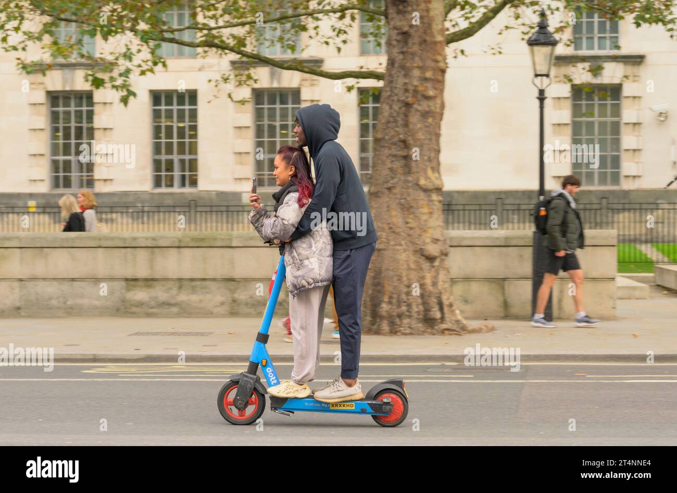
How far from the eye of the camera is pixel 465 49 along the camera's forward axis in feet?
92.4

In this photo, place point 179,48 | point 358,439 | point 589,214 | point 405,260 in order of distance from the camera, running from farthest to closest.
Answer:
point 179,48 > point 589,214 > point 405,260 > point 358,439

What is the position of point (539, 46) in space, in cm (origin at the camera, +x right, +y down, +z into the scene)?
(281, -280, 1358)

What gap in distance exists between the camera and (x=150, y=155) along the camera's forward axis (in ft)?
98.7

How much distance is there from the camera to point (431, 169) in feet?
39.0

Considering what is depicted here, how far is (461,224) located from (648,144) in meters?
8.39

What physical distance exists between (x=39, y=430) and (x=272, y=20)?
35.9 feet

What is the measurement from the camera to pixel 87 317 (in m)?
14.3

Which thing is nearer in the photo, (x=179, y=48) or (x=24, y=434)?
(x=24, y=434)

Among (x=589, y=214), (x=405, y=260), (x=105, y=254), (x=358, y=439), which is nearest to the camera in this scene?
(x=358, y=439)

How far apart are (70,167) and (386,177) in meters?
20.9

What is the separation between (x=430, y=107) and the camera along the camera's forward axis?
11773 millimetres

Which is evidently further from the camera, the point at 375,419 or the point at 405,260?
the point at 405,260

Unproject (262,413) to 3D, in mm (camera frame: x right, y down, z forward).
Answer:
(-514, 1122, 6531)

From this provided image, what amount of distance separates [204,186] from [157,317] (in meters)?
15.9

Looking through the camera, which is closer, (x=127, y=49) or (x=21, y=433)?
(x=21, y=433)

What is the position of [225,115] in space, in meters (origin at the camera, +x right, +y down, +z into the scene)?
(-3.45, -3.99, 29.61)

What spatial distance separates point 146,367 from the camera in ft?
32.5

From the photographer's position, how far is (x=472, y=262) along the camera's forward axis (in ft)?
44.6

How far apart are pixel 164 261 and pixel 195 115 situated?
54.6 feet

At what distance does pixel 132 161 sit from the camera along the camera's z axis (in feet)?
98.4

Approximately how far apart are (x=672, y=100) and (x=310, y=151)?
24237 millimetres

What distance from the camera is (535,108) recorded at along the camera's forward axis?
28.5m
